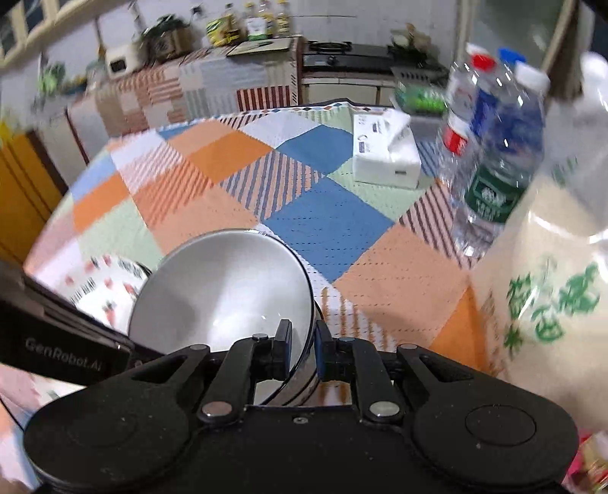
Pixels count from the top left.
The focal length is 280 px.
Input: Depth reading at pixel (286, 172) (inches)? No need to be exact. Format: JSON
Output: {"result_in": 16}
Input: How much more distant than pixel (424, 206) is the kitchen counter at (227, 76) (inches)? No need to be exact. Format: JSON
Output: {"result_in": 28}
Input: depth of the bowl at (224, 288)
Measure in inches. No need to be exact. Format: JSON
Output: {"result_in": 7}
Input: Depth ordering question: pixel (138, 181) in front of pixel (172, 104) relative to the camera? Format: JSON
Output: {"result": true}
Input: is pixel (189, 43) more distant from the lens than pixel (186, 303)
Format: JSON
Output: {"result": true}
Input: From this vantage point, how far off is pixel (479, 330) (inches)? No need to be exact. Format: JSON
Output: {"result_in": 10}
